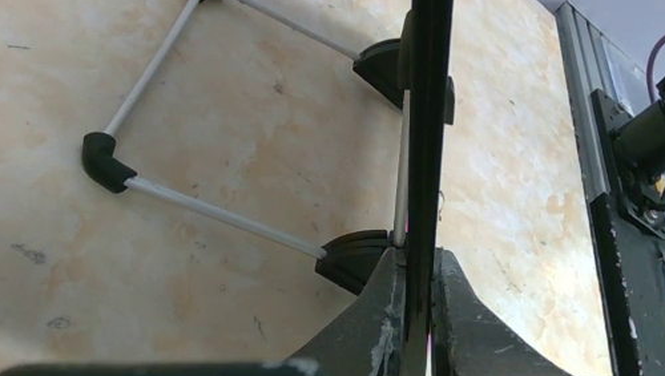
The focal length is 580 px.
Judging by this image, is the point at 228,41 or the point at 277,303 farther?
the point at 228,41

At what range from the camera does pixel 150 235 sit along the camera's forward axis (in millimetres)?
231

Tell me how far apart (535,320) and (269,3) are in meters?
0.252

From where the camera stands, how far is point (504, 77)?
1.653 feet

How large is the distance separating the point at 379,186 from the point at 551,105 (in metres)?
0.290

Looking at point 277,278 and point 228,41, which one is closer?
point 277,278

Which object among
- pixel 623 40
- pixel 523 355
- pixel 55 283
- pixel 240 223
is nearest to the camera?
pixel 523 355

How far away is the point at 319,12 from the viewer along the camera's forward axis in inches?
15.26

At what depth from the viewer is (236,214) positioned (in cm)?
25.7

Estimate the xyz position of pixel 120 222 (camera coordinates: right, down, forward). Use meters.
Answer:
(-0.078, 0.013, 0.228)

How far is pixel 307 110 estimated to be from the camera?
0.324 metres

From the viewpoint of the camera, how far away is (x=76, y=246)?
8.41 inches

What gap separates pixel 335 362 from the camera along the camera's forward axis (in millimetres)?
79

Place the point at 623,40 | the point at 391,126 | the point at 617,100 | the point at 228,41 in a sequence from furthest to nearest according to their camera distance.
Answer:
the point at 623,40, the point at 617,100, the point at 391,126, the point at 228,41

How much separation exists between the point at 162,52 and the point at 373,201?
0.127m

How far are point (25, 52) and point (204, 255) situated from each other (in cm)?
10.8

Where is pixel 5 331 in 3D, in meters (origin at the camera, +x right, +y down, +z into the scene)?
(-0.097, 0.043, 0.188)

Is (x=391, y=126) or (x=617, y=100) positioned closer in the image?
(x=391, y=126)

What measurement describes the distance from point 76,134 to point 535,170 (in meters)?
0.323

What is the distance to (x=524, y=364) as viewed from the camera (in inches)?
3.02

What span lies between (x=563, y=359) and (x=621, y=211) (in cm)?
43.5

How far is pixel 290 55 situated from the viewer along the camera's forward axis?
0.343 meters

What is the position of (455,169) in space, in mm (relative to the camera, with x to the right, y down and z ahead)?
(82, -12, 374)
